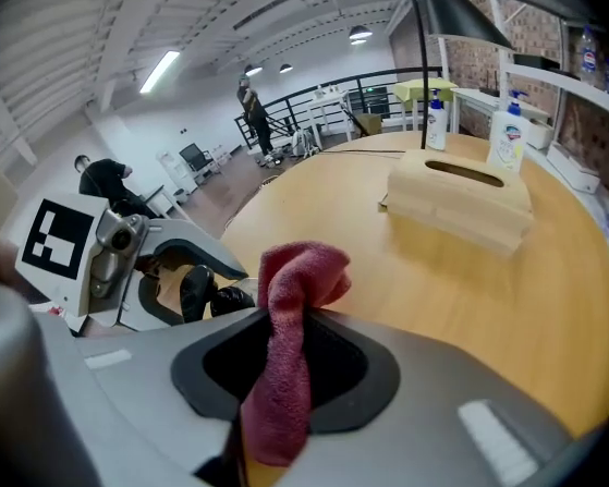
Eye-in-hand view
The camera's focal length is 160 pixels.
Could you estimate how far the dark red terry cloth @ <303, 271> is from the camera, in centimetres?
Around 10.0 cm
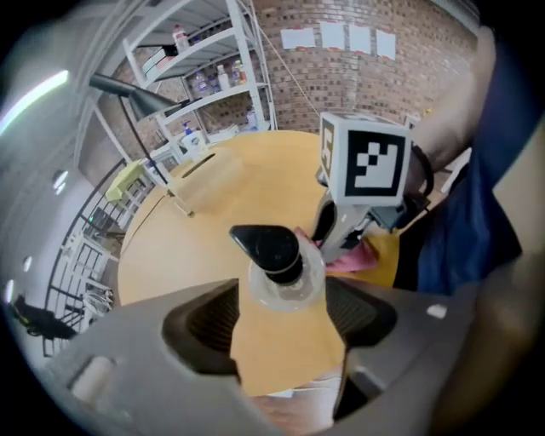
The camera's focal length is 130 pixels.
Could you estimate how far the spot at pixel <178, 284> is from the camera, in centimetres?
Around 21.1 cm
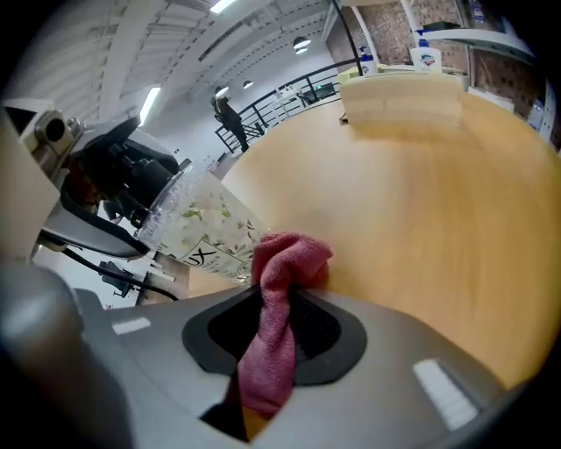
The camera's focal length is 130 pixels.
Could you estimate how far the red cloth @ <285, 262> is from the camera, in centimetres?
Around 9.5 cm
